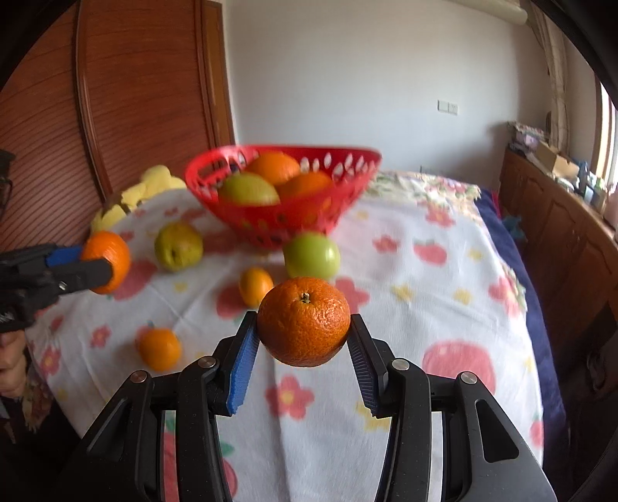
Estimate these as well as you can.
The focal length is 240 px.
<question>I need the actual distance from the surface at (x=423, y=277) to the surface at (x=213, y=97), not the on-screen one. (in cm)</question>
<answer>137.3 centimetres</answer>
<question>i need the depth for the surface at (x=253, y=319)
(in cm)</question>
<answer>10.9 centimetres</answer>
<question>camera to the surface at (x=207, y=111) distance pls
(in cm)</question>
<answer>105.1 centimetres</answer>
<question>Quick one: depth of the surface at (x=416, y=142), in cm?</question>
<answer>165.3 centimetres</answer>
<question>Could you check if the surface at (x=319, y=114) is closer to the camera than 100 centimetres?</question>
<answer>no</answer>
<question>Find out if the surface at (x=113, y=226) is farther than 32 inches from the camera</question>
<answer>no</answer>
